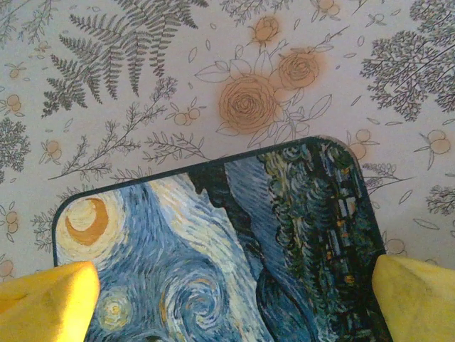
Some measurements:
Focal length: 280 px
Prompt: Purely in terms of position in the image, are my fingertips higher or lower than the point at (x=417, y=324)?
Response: higher

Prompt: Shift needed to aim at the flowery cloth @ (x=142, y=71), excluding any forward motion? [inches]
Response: left 2.7 inches, then up 1.9 inches

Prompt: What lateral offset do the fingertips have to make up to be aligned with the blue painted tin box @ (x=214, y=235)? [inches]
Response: left 0.3 inches

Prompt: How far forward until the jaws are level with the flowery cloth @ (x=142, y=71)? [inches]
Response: 6.0 inches

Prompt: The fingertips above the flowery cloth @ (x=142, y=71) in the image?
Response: no

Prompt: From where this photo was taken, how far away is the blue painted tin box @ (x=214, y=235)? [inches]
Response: 4.3 inches

